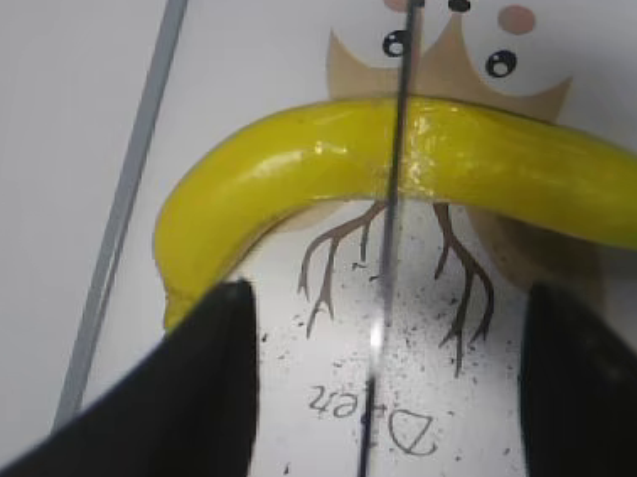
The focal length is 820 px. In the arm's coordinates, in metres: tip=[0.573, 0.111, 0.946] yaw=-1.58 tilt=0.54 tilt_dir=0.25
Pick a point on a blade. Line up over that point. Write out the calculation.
Blade: at (413, 2)
Where the gripper would land: (460, 301)
Gap right in the picture ~ -0.015 m
Gap up in the picture ~ 0.106 m
Picture right, in the arm's axes = (cos(yaw), sin(yaw)) = (cos(-1.58), sin(-1.58)) = (-0.009, -1.000)
Picture up, in the arm's axes = (-sin(yaw), cos(yaw)) = (1.000, -0.009)
Move = gap right * picture right + gap up * picture up = -0.015 * (-0.009, -1.000) + 0.106 * (1.000, -0.009) = (0.106, 0.014) m
Goal = tip + move = (0.573, 0.111) + (0.106, 0.014) = (0.679, 0.125) m
Distance to move = sqrt(0.106**2 + 0.014**2) = 0.107 m
Already lined up (within 0.02 m)? 0.107 >= 0.02, so no
